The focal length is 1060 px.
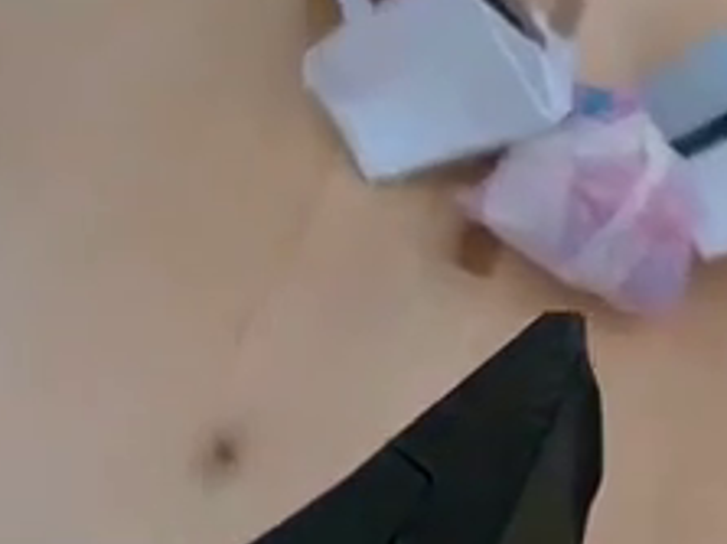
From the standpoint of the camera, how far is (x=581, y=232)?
9.06 inches

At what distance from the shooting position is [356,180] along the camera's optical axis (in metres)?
0.251

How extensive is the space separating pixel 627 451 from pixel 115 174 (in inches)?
5.00

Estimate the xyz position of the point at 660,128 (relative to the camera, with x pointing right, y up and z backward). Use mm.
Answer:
(79, 38, -274)

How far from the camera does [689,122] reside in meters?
0.268

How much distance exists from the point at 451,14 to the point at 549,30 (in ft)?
0.180

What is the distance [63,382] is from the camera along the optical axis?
21.9 cm

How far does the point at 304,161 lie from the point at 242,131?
0.015 metres

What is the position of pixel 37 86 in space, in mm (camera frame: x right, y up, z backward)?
(-66, 40, -241)

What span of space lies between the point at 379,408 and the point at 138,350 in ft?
0.160

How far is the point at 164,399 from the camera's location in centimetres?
22.2

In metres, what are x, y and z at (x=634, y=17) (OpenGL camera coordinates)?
(0.077, 0.073, -0.294)

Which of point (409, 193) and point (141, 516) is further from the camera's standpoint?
point (409, 193)

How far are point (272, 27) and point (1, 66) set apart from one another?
0.190 ft

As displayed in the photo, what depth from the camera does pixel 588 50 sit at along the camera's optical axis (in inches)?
11.19

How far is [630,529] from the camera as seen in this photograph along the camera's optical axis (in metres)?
0.234

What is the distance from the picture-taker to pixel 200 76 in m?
0.252

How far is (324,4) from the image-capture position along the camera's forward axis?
0.268 m

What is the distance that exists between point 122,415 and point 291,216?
5.4cm
